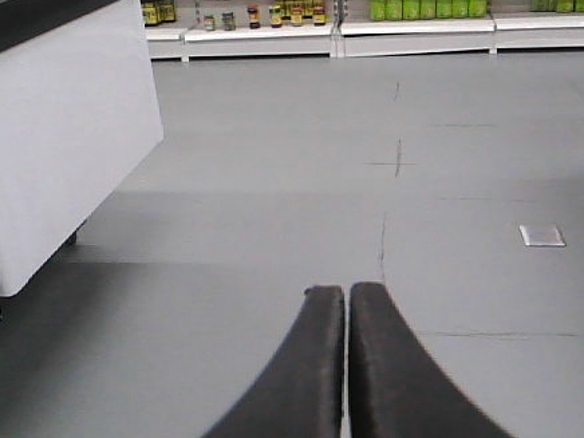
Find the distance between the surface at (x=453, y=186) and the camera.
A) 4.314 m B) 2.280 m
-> B
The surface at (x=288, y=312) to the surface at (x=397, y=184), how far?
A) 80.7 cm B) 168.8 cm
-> A
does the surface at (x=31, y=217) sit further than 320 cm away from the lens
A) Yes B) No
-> B
